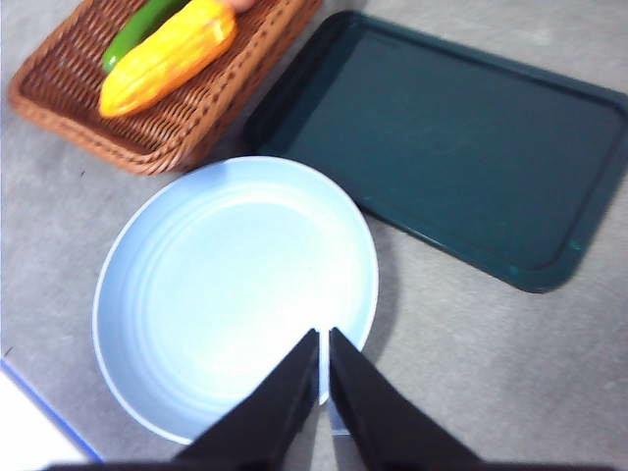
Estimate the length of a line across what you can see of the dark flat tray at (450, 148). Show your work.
Physical size ≈ 27.2 cm
Edge pixels: (294, 58), (607, 208)
Apparent size = √((607 - 294)² + (208 - 58)²) = 347 px
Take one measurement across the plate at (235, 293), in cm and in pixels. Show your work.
Physical size ≈ 19.4 cm
Edge pixels: (92, 334), (375, 252)
Apparent size = √((375 - 92)² + (334 - 252)²) = 295 px
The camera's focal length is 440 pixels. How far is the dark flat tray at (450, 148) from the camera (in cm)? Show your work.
Depth = focal length × physical size / apparent size = 440 × 27.2 / 347 = 34.5 cm
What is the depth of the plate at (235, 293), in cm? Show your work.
Depth = focal length × physical size / apparent size = 440 × 19.4 / 295 = 28.9 cm
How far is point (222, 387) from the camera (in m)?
0.291
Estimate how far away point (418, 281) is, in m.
0.297
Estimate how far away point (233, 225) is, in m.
0.343
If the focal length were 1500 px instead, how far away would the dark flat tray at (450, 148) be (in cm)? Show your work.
Depth = focal length × physical size / apparent size = 1500 × 27.2 / 347 = 117.6 cm
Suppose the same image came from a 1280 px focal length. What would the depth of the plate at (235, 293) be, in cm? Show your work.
Depth = focal length × physical size / apparent size = 1280 × 19.4 / 295 = 84.2 cm
